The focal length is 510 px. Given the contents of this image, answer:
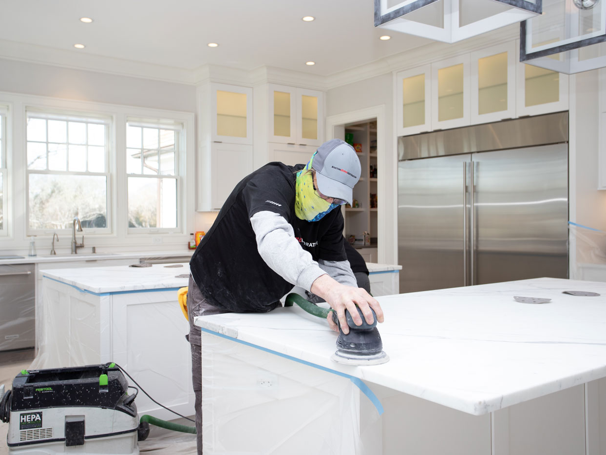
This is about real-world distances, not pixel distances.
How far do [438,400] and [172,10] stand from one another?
3.75 metres

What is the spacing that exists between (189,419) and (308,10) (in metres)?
2.98

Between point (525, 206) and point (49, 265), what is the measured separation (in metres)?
3.91

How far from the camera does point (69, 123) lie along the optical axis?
4948 mm

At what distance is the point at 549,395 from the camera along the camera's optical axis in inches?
58.1

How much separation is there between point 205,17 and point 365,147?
3102 millimetres

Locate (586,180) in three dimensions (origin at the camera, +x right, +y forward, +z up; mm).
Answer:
(2080, 3777, 343)

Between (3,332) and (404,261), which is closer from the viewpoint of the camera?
(3,332)

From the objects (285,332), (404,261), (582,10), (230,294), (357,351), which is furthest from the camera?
(404,261)

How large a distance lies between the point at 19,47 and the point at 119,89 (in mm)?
927

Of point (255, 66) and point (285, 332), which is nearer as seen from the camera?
point (285, 332)

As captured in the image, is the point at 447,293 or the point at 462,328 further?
the point at 447,293

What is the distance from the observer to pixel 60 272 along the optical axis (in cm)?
303

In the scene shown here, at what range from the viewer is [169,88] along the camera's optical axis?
211 inches

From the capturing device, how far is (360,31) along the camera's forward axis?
14.2 ft

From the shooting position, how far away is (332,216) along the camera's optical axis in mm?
1653

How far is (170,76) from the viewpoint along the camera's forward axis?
17.5ft

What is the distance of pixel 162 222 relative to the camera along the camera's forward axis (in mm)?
5492

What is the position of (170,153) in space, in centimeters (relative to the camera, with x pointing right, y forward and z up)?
(-145, 554, 80)

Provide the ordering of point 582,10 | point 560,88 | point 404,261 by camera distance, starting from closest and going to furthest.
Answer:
1. point 582,10
2. point 560,88
3. point 404,261

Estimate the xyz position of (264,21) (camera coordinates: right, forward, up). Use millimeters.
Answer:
(-311, 4085, 1648)

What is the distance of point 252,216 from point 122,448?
4.06 feet

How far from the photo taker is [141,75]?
5.17 metres
